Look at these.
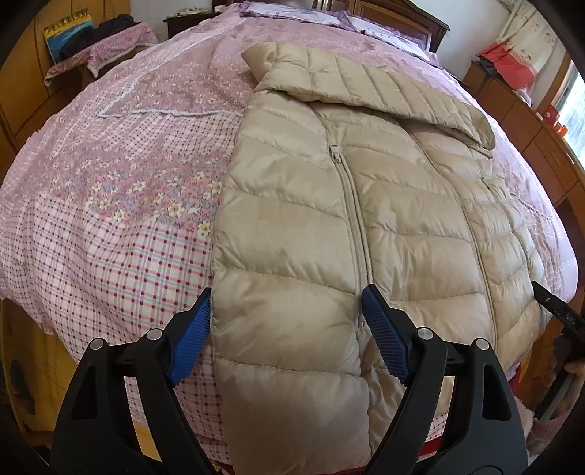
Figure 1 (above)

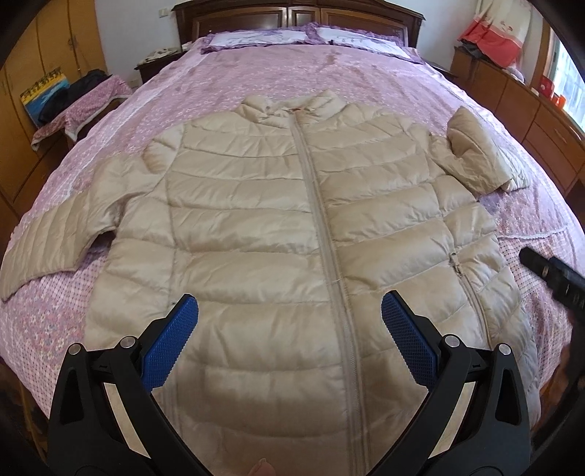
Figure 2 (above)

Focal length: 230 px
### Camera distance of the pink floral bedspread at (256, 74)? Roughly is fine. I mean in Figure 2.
About 531 mm.

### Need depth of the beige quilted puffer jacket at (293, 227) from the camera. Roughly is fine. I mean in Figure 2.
About 193 mm.

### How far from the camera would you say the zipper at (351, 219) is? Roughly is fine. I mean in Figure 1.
About 138 mm.

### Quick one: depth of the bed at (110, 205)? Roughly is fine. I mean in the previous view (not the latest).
About 122 mm.

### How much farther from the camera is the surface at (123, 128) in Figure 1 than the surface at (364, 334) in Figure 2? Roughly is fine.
49 mm.

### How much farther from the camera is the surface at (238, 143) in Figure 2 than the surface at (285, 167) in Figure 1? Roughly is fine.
130 mm.

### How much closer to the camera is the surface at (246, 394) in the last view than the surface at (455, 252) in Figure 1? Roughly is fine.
28 mm.

